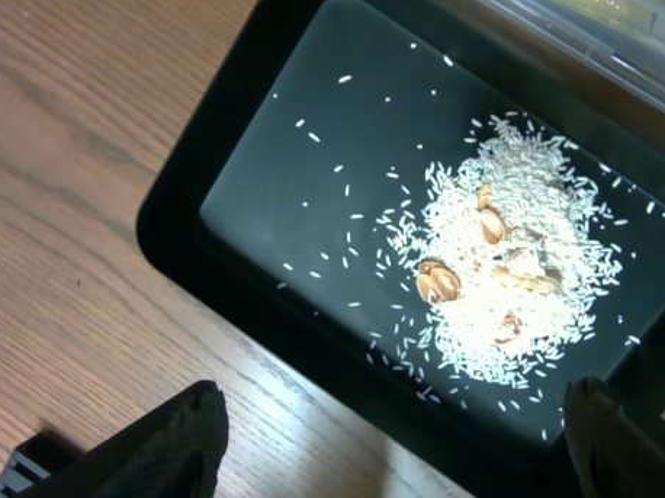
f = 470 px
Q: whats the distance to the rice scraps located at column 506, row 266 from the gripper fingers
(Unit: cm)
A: 17.2 centimeters
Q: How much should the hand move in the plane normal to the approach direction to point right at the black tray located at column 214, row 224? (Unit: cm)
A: 10.6 centimeters left, 4.5 centimeters down
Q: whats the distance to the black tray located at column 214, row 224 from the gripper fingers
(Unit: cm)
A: 21.9 centimeters
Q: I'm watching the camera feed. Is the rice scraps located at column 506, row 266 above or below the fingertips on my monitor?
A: above
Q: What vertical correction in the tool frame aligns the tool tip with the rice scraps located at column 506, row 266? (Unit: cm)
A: 5.3 centimeters down
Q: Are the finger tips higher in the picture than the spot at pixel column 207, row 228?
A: no
